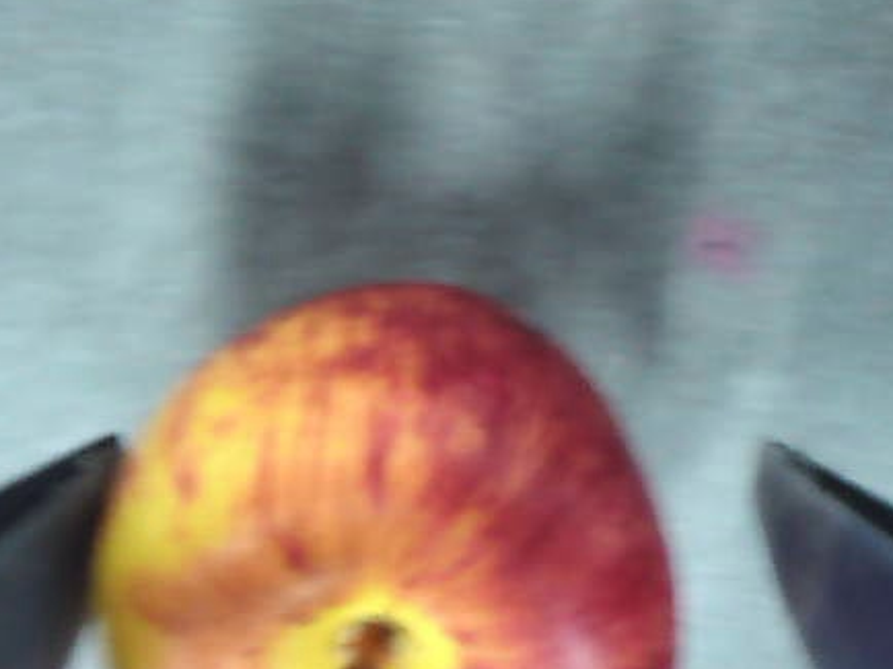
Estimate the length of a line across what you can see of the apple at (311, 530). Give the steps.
Actual size ≈ 6.3 cm
Edges: (101, 530), (659, 530)
Size in the image = 659 − 101 = 558 px
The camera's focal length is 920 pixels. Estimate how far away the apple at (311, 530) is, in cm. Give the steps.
Distance = focal length × actual size / size in the image = 920 × 6.3 / 558 = 10.4 cm
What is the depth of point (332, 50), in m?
0.151
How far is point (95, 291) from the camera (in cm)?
15.7
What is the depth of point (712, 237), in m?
0.156
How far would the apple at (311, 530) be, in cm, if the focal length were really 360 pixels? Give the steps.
Distance = focal length × actual size / size in the image = 360 × 6.3 / 558 = 4.1 cm
